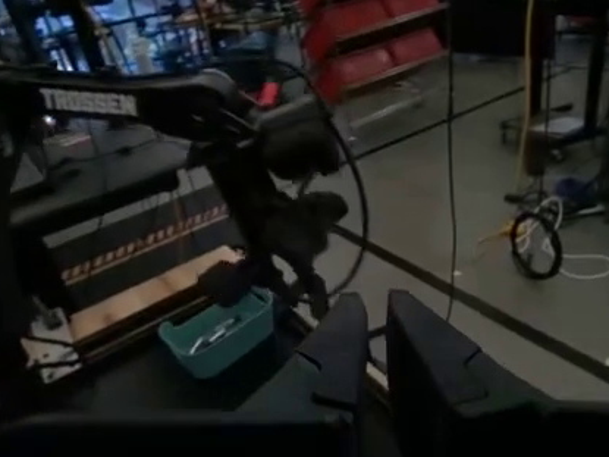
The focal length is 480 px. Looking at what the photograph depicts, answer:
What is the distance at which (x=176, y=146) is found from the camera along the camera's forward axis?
116.4cm

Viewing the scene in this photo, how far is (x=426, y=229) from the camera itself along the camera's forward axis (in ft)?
8.239

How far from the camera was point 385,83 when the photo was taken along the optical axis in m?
3.626

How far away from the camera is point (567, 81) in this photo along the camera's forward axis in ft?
12.668

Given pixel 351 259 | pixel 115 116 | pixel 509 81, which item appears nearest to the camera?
pixel 115 116

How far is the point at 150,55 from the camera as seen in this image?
4.838 metres

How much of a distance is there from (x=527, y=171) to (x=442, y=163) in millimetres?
552

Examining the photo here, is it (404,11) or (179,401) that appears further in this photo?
(404,11)

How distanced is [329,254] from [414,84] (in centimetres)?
232.2

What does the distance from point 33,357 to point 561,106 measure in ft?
12.049

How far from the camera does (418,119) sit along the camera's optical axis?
3.926 meters

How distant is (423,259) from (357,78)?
66.17 inches

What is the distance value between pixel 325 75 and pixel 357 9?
19.48 inches

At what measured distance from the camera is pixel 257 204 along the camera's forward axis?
1.610 feet

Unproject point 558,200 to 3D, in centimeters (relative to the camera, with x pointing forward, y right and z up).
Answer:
(235.9, 127.8, 14.0)

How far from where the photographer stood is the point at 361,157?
11.473ft

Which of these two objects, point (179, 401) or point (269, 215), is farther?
point (179, 401)

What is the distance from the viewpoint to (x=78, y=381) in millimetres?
699

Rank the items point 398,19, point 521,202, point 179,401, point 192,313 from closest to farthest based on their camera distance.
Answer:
point 179,401 → point 192,313 → point 521,202 → point 398,19

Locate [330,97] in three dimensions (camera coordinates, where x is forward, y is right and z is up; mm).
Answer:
(3544, 197, 966)

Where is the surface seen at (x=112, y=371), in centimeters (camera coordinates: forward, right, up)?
(70.7, -28.2, -20.9)

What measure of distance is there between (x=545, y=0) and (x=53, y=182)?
2587 mm

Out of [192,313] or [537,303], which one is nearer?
[192,313]
